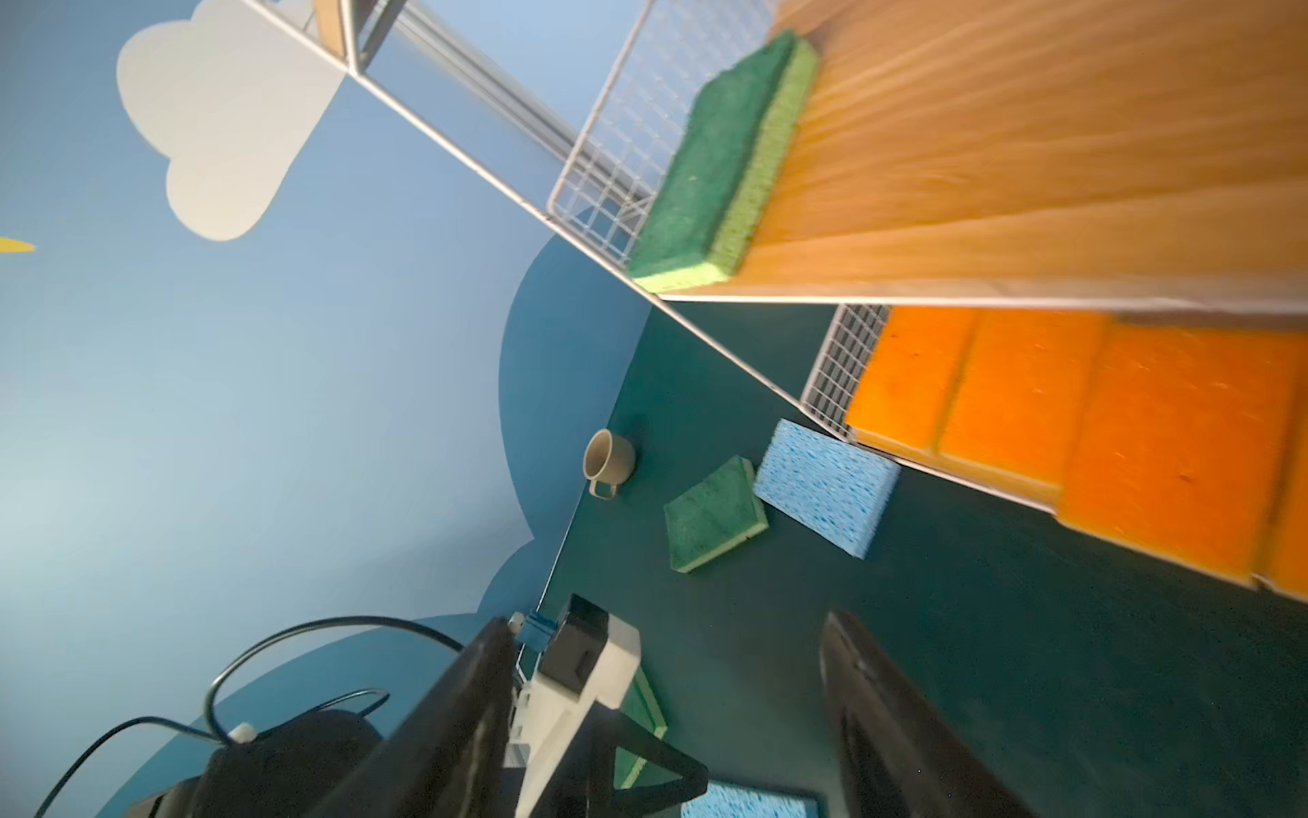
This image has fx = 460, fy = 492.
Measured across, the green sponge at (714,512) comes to 3.1 in.
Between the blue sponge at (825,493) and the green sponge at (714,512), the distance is 4.8 in.
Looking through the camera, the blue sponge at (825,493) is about 15.5 in away.
